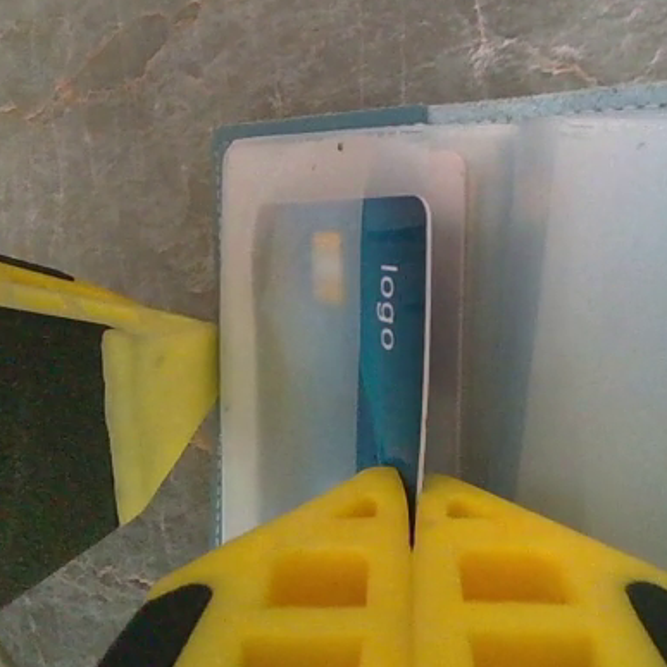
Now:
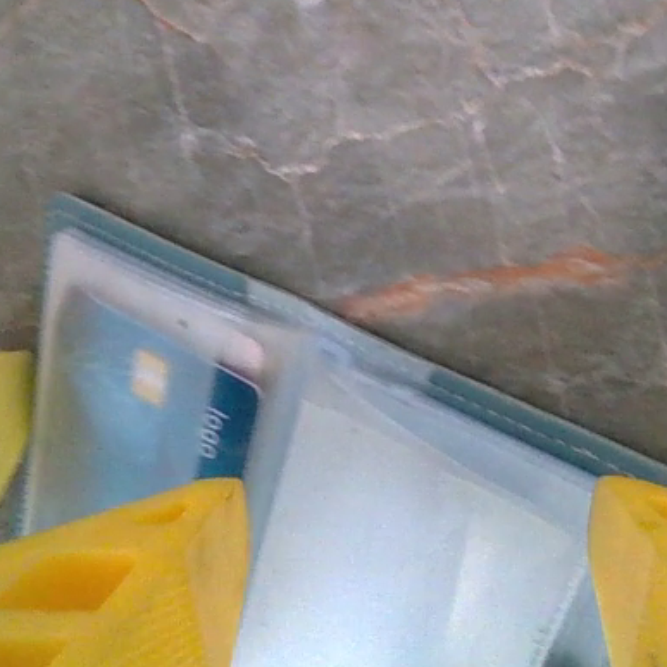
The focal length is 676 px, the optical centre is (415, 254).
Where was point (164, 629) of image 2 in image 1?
on the gripper
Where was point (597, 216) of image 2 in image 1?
out of view
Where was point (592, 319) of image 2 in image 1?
out of view
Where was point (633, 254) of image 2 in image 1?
out of view
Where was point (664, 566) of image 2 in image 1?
on the gripper
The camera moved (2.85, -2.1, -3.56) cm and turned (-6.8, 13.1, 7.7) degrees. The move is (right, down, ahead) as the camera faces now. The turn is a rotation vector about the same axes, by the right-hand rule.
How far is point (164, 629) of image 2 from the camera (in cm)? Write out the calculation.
In image 1: it moves with the camera, so can't triangulate
Estimated depth ~ 6.6 cm
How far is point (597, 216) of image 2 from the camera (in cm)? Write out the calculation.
In image 1: out of view, so can't triangulate
Estimated depth ~ 10.8 cm
